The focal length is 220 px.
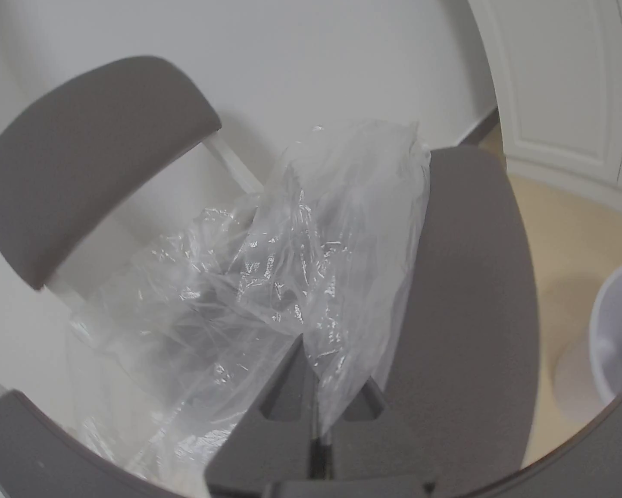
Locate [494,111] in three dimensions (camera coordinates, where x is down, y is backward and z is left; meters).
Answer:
(-0.644, -0.750, -0.902)

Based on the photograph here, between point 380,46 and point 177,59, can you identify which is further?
point 380,46

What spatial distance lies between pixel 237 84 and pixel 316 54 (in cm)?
21.3

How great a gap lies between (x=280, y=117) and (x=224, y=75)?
164 mm

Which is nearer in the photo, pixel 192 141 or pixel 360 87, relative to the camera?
pixel 192 141

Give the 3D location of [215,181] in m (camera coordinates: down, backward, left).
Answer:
(-0.155, -0.489, 0.228)

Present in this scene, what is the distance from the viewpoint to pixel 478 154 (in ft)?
0.622

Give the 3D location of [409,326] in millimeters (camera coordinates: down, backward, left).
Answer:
(49, -129, -60)

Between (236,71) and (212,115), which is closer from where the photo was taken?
(212,115)

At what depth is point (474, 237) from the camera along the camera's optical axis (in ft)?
0.457

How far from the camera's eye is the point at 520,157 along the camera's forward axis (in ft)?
1.713

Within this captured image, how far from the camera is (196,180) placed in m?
0.468

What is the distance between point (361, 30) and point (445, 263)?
66.4 centimetres

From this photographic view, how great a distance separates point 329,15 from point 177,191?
23.14 inches

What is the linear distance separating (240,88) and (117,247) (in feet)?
1.599

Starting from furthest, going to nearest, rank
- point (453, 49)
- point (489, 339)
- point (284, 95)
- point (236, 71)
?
point (453, 49)
point (284, 95)
point (236, 71)
point (489, 339)

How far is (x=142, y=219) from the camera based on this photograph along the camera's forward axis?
45.4 cm

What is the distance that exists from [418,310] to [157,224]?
1.848ft

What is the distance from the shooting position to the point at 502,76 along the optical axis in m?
0.380

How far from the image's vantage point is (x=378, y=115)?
0.563m

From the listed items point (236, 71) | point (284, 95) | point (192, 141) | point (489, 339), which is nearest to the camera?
point (489, 339)

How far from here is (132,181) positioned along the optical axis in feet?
0.788

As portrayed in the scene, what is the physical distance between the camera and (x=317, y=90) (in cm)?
47.4
